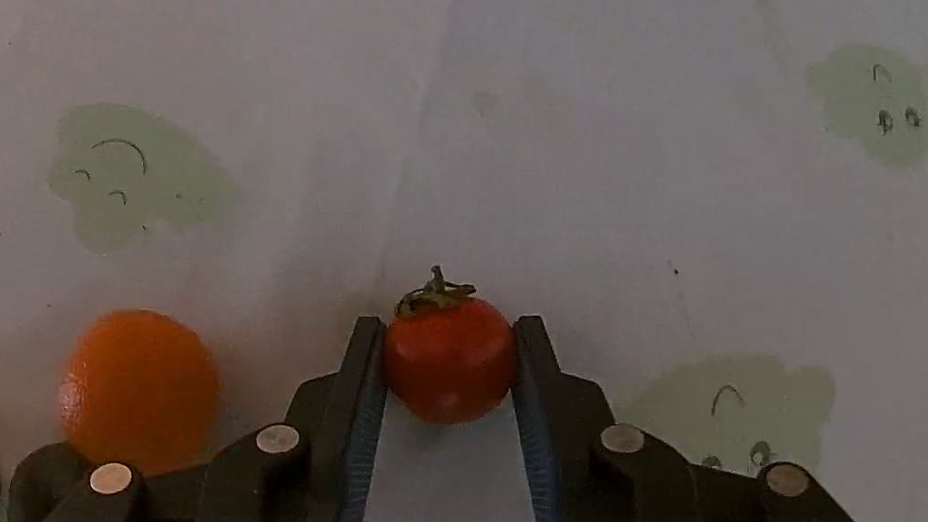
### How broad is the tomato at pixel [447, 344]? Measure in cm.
about 2.9 centimetres

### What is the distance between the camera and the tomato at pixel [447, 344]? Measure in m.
about 0.106 metres

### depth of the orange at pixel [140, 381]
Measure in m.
about 0.097 metres

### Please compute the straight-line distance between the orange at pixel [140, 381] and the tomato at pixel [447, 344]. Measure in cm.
about 6.5 centimetres

